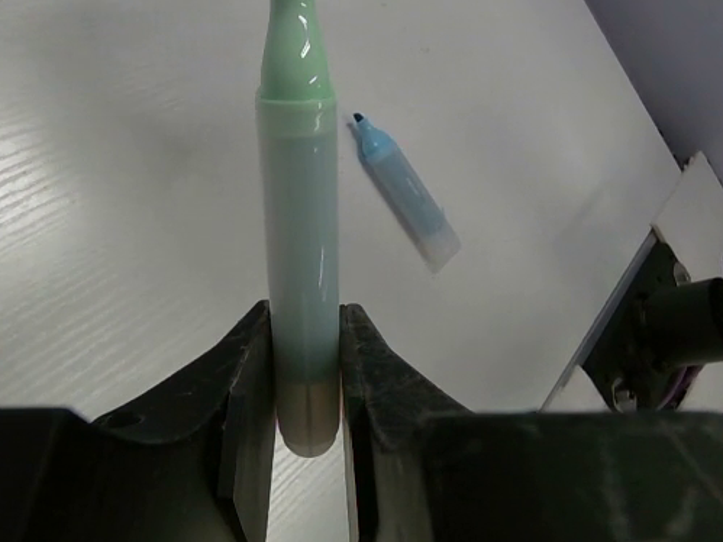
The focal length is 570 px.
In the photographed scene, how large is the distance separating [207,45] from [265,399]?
10.07 inches

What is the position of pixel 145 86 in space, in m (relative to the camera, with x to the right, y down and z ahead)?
(-0.103, -0.088, 0.262)

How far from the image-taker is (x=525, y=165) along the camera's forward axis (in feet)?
1.44

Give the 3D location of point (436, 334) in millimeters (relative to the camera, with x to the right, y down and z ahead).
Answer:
(44, 37, 336)

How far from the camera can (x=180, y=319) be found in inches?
9.63

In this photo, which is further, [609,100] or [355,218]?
[609,100]

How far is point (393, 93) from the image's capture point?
0.37 metres

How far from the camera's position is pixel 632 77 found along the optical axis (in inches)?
25.72

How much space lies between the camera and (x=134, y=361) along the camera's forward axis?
22.8 centimetres

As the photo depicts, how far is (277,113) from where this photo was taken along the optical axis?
0.10 meters

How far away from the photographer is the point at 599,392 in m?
0.42

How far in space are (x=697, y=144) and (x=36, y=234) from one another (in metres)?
0.68

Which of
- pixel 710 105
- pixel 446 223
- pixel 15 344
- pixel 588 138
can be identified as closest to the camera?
pixel 15 344

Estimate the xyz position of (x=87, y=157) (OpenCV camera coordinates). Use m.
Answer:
(-0.119, -0.049, 0.237)

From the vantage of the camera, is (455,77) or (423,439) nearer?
(423,439)

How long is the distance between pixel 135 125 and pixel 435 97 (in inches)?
8.50

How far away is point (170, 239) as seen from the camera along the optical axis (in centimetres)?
25.1

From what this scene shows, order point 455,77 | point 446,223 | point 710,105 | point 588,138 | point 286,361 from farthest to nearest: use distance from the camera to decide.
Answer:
point 710,105, point 588,138, point 455,77, point 446,223, point 286,361

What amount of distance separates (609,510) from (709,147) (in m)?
0.73

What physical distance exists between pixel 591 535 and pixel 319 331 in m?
0.09

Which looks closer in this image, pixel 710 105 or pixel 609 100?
pixel 609 100

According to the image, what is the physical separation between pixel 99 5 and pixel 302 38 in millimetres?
218

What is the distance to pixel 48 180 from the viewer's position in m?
0.23
